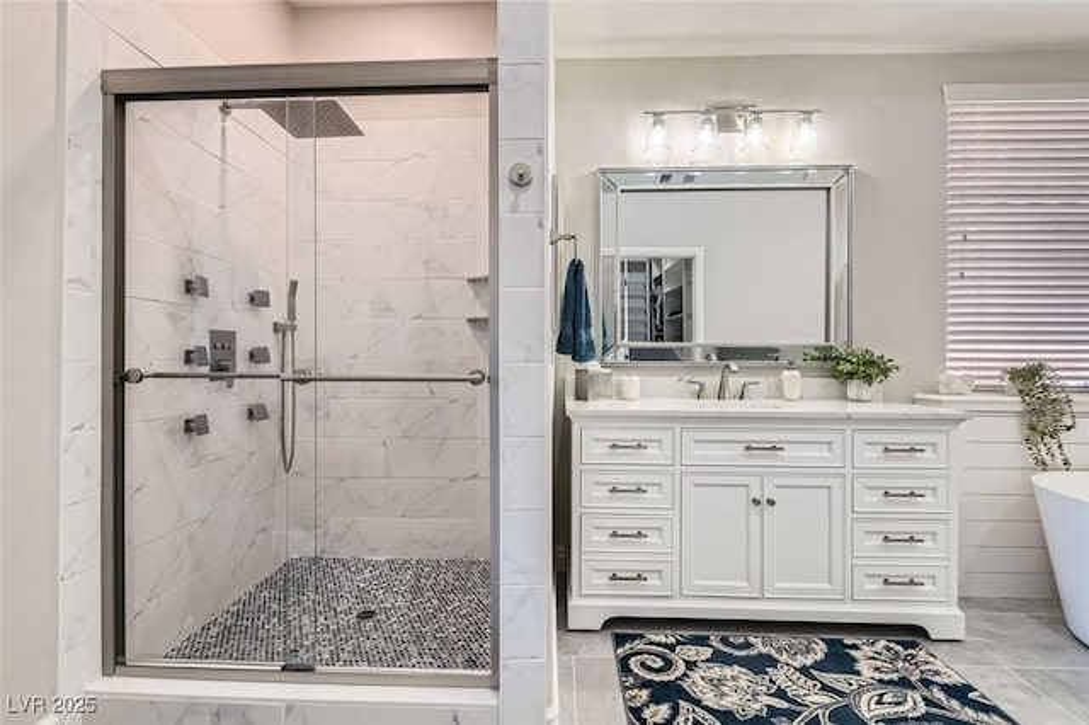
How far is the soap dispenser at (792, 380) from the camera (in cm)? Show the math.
Endpoints: (790, 360), (790, 401)
Real size ≈ 19.6 cm
Size in the image = 401 - 360 = 41 px
Focal length ≈ 560 px
Depth = focal length * real size / size in the image = 560 * 19.6 / 41 = 267.7 cm
